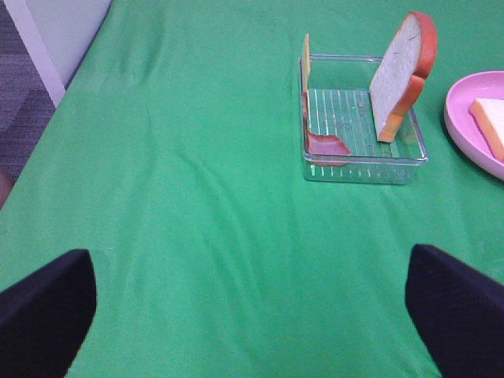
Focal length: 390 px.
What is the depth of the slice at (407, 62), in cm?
44.1
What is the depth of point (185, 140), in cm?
49.8
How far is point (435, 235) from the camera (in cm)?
41.4
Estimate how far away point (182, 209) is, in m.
0.430
